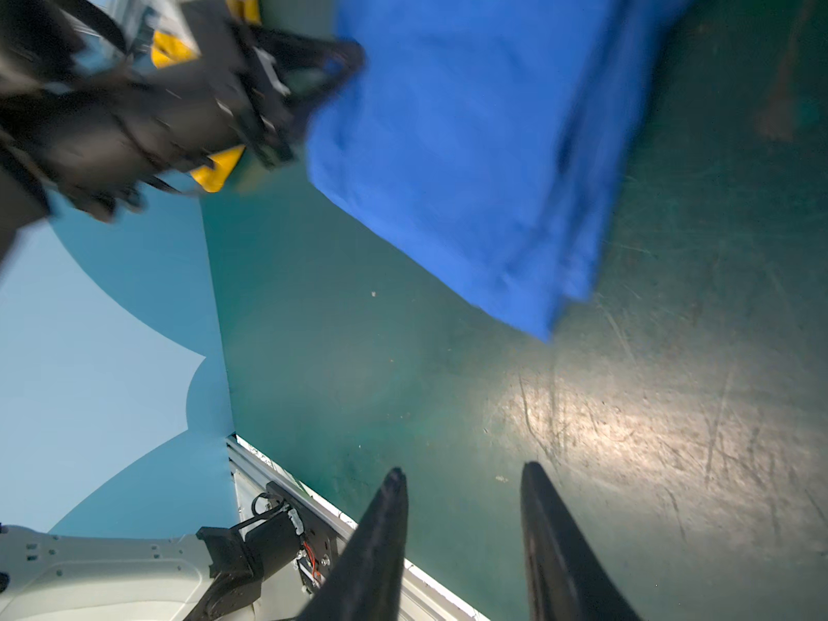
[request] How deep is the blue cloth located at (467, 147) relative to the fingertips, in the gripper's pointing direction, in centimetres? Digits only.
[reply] 15.8
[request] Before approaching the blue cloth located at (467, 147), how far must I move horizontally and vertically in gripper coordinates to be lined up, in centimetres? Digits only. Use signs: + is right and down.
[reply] 0.9, -6.7
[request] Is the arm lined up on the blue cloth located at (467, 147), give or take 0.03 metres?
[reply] Nope
